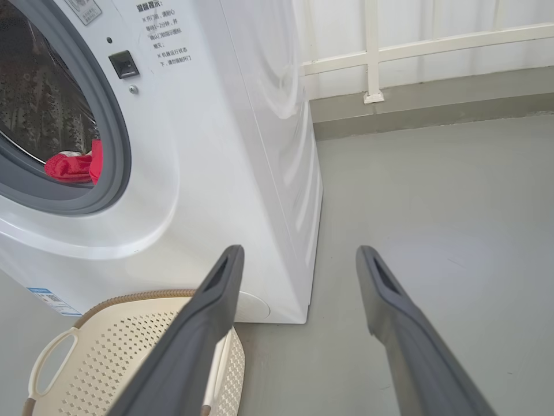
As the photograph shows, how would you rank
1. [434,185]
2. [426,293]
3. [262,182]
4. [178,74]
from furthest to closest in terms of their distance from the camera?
[434,185] → [426,293] → [262,182] → [178,74]

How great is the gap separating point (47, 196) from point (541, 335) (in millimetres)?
755

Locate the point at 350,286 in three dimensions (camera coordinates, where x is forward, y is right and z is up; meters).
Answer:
(0.525, 0.140, -0.146)

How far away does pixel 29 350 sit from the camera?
622mm

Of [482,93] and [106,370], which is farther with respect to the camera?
[482,93]

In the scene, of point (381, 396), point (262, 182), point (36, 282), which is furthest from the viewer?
point (36, 282)

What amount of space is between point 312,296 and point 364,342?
0.126 metres

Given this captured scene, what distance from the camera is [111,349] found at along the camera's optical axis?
500 mm

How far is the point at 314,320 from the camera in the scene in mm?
493

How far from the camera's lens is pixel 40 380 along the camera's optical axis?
398mm

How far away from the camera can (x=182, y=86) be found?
244 mm

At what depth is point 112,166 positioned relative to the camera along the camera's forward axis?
34.1 centimetres

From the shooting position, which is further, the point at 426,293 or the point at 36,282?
the point at 36,282

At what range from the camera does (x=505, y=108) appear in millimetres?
797

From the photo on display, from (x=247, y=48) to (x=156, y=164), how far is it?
0.161 meters

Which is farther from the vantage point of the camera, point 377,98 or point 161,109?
point 377,98

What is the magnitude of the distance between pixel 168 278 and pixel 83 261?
14.7 centimetres

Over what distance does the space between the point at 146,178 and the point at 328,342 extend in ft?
1.209

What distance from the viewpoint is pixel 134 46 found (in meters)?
0.246

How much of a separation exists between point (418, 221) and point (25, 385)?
2.852ft

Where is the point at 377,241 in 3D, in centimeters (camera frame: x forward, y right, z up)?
(58.9, 21.7, -7.0)

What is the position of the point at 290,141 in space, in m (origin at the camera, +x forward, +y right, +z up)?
(0.437, 0.024, 0.104)

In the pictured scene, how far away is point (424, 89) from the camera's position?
94.9cm
